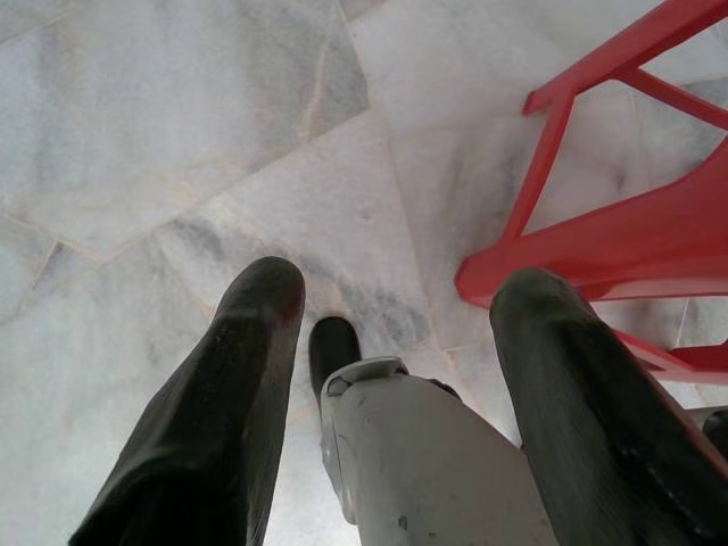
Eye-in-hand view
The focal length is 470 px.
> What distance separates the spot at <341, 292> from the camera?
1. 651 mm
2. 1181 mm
1
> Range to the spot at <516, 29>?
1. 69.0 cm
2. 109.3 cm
1
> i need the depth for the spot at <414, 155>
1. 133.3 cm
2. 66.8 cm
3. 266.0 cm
2
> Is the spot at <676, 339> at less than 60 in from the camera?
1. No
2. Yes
2
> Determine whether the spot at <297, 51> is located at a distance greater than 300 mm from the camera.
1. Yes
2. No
1
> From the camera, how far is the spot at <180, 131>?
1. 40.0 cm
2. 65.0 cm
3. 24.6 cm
2
